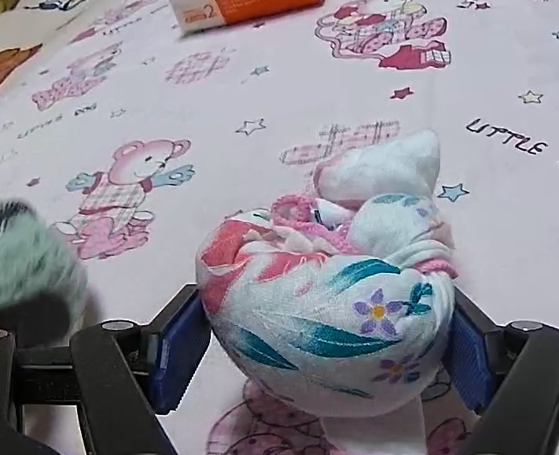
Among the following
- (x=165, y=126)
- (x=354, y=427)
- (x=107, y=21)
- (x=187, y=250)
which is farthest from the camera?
(x=107, y=21)

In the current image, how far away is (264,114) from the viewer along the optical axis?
318 mm

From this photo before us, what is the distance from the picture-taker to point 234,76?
1.207 feet

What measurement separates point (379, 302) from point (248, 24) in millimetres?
380

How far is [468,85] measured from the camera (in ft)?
0.91

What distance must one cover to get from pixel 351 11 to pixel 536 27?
14.2 cm

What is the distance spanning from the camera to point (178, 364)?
10.8 centimetres

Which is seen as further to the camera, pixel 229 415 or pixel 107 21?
pixel 107 21

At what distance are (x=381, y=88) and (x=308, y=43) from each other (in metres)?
0.10

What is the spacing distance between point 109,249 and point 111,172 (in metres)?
0.07

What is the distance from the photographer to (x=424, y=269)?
116 millimetres

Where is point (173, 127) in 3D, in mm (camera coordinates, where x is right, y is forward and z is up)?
(-63, 340, 58)

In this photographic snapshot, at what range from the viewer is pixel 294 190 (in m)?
0.26

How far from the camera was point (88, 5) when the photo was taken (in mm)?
1080

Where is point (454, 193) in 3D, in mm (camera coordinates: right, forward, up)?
(68, 222, 13)

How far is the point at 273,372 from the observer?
0.11m

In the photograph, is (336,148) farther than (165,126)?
No

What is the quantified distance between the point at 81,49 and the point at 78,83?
0.350 feet

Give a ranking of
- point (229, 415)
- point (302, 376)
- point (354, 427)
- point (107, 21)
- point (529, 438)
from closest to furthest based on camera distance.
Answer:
point (529, 438) → point (302, 376) → point (354, 427) → point (229, 415) → point (107, 21)

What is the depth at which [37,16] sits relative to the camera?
1.16 m

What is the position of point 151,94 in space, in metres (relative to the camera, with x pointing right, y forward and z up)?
(-0.089, 0.392, 0.090)

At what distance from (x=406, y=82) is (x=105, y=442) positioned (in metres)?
0.27

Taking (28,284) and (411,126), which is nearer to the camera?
(28,284)
